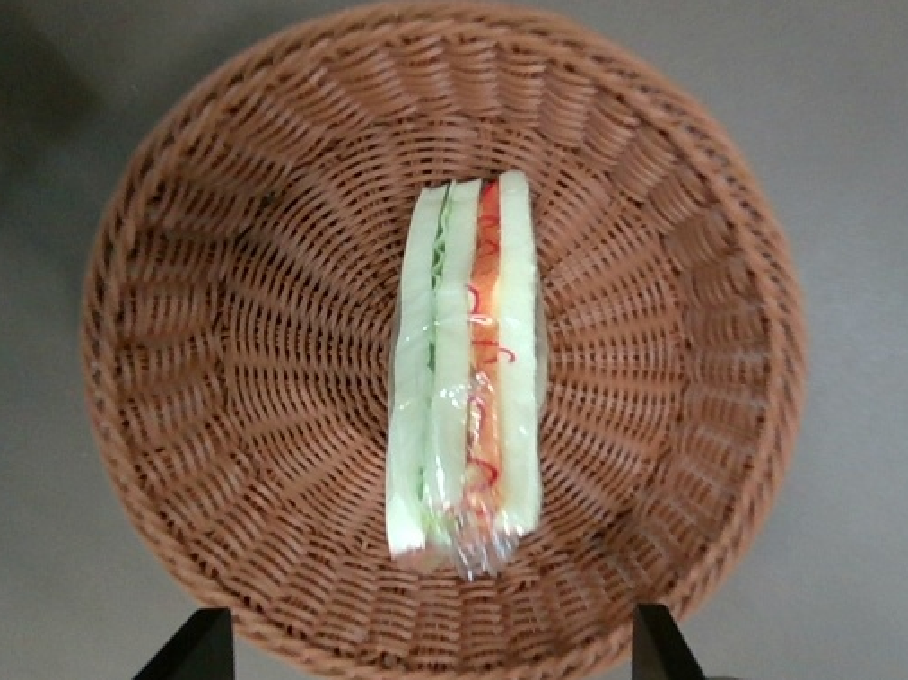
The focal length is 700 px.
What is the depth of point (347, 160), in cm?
30.1
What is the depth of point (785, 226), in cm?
32.3
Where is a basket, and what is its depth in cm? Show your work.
Pixel: (221, 262)
Edge pixels: (83, 349), (803, 349)
Size in the image = 803 − 83 = 720 px
Real size ≈ 28.9 cm
Depth = focal length × real size ÷ size in the image = 700 × 28.9 ÷ 720 = 28.1 cm
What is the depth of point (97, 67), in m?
0.309
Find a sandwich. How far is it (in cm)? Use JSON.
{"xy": [471, 374], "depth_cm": 23.2}
